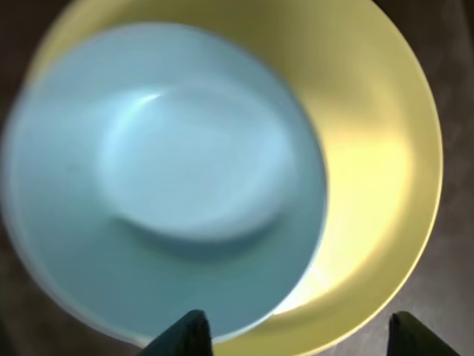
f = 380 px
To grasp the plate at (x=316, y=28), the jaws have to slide right.
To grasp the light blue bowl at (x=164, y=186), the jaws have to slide left.
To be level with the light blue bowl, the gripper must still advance 9 cm.
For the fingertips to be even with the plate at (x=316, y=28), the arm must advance 11 cm.
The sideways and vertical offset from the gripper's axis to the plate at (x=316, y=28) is 1 cm to the right and 7 cm up.
